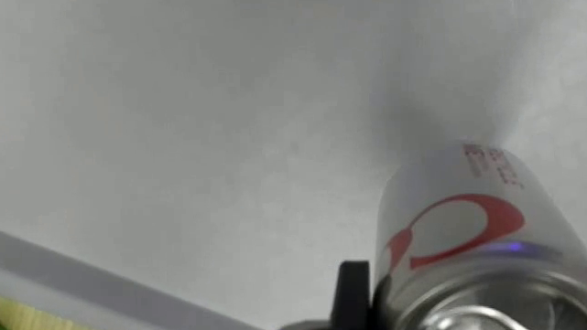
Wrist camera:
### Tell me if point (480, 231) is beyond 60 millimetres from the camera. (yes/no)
Yes.

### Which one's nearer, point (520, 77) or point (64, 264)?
Point (520, 77).

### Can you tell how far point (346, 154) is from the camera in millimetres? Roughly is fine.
About 277 millimetres.

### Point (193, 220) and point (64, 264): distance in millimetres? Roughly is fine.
About 60 millimetres.

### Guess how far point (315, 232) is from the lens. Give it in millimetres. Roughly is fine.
About 289 millimetres.

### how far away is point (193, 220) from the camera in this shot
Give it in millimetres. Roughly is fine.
About 292 millimetres.

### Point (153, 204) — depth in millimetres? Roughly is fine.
About 291 millimetres.

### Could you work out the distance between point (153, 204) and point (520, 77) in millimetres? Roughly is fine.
About 161 millimetres.

